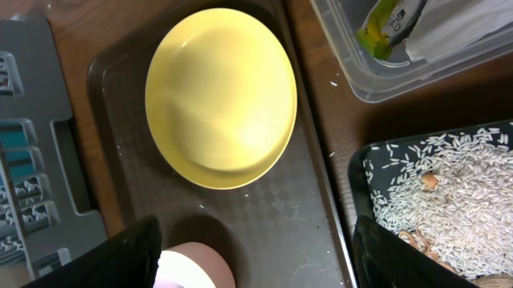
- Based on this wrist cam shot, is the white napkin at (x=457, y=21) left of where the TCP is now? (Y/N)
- N.
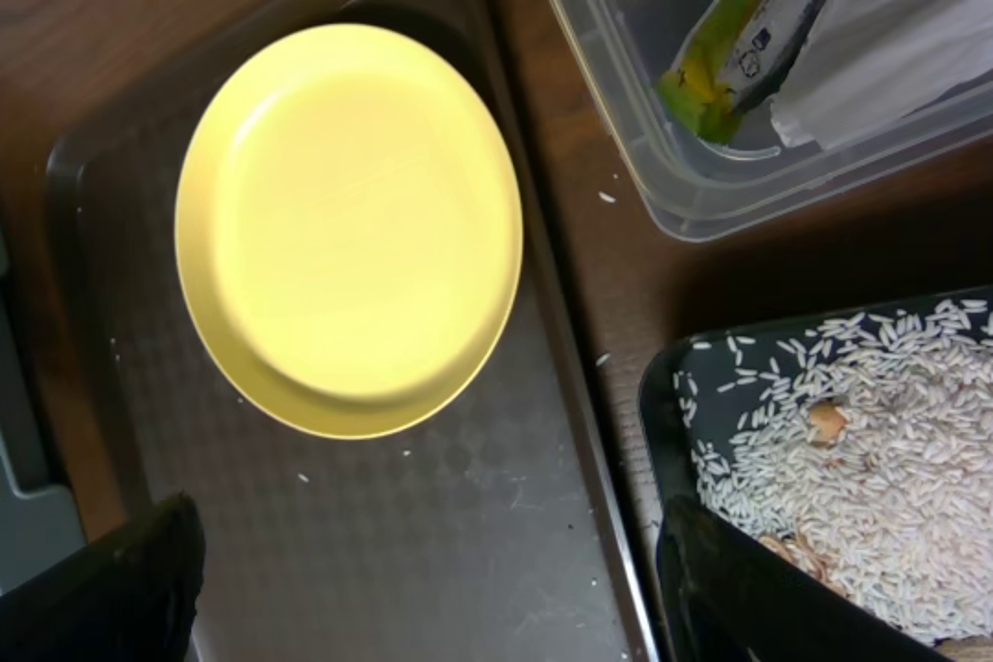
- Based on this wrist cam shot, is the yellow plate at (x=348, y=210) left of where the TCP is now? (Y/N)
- Y.
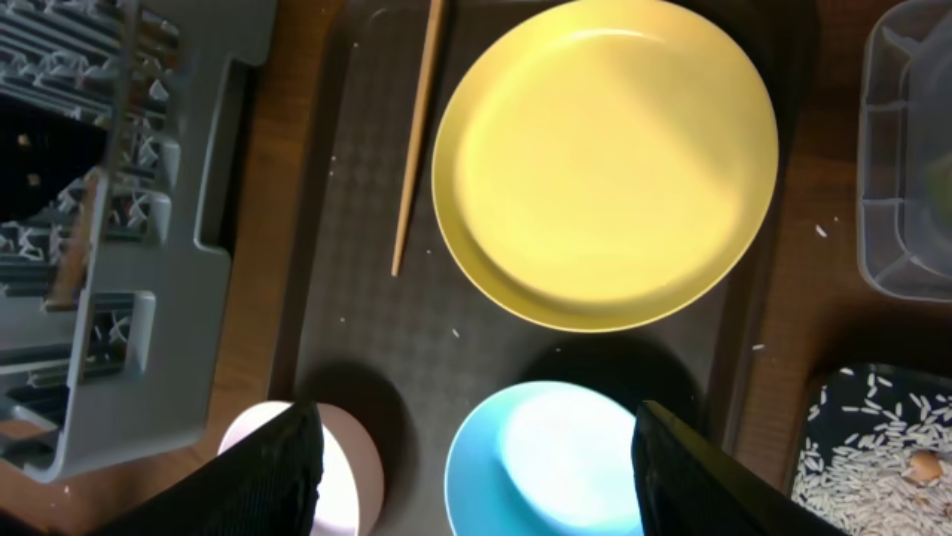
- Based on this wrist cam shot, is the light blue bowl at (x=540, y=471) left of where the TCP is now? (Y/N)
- N.
